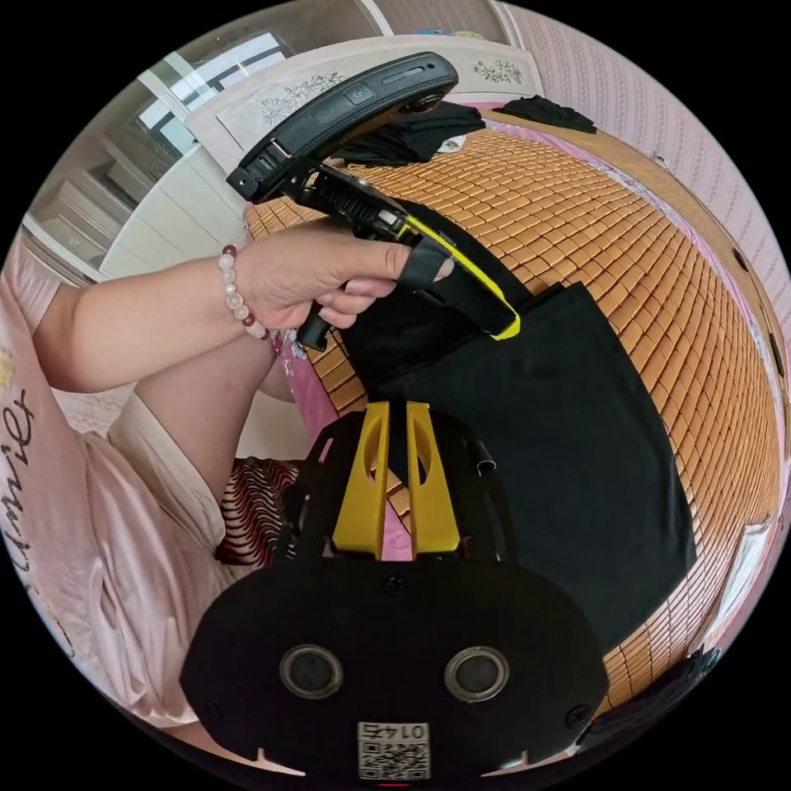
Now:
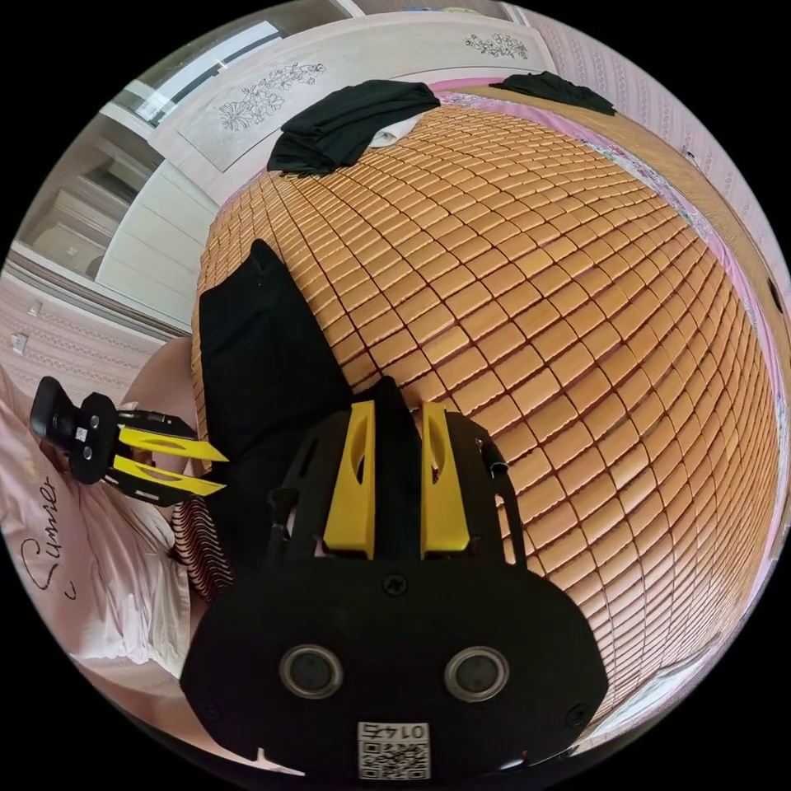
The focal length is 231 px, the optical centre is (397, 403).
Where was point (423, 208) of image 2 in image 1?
[514, 195]
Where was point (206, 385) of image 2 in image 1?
hidden
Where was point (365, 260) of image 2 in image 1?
[489, 218]
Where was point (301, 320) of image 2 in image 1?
[464, 241]
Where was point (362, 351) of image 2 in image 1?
[518, 265]
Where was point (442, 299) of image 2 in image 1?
[555, 244]
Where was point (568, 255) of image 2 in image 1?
[607, 230]
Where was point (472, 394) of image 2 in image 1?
[594, 289]
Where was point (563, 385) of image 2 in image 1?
[631, 288]
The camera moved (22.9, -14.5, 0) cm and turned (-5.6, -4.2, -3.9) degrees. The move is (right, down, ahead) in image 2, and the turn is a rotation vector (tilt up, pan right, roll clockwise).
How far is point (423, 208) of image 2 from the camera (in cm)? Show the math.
In image 1: (514, 195)
Lens distortion: too large to triangulate
Depth by eye ~ 23.1 cm
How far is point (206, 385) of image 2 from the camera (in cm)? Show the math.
In image 1: hidden, so can't triangulate
Depth by eye ~ 27.7 cm
